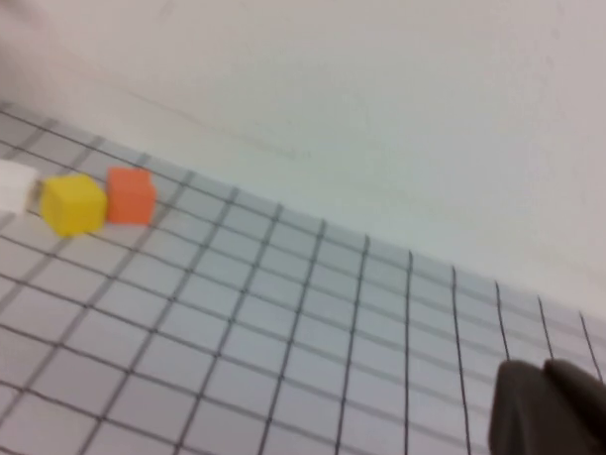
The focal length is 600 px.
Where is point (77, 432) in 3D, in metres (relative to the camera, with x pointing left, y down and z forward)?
(0.128, 0.117, 0.341)

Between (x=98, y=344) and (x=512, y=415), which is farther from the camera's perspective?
(x=98, y=344)

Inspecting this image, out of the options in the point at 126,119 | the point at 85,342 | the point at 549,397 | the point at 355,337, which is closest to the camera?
the point at 549,397

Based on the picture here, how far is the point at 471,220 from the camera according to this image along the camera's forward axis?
1.971ft

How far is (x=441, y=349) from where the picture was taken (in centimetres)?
51.8

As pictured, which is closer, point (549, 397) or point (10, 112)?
point (549, 397)

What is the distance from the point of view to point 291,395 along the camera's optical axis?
41.7 cm

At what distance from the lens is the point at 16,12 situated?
56.1 centimetres

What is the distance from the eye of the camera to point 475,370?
51.2 centimetres

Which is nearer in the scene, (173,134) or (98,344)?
(98,344)

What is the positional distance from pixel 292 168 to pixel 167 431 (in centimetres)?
31.0

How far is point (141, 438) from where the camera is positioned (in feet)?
1.15

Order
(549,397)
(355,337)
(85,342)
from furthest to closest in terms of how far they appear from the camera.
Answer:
(355,337) > (85,342) > (549,397)

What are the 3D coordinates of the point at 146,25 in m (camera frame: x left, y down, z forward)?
(0.141, -0.182, 0.550)

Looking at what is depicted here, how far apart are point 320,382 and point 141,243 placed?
7.30 inches

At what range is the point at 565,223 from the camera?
0.59 m

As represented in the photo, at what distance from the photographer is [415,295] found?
0.57 metres

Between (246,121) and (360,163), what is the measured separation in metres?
0.12

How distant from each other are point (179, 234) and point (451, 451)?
0.28 m

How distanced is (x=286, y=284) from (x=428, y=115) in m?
0.20

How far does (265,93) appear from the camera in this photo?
56.5cm

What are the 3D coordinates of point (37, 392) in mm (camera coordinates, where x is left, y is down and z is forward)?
(156, 97, 353)

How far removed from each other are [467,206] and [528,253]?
0.272 ft
